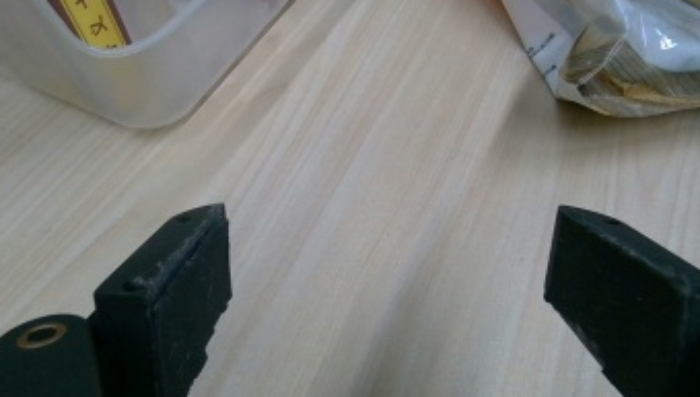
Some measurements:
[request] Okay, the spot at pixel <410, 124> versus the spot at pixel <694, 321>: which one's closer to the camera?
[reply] The spot at pixel <694, 321>.
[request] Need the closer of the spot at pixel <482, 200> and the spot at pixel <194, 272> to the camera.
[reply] The spot at pixel <194, 272>.
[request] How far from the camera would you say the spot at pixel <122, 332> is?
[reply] Around 6.5 centimeters.
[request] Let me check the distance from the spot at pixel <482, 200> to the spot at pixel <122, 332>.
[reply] Around 14.9 centimeters.
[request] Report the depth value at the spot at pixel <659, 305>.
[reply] Around 6.8 centimeters.
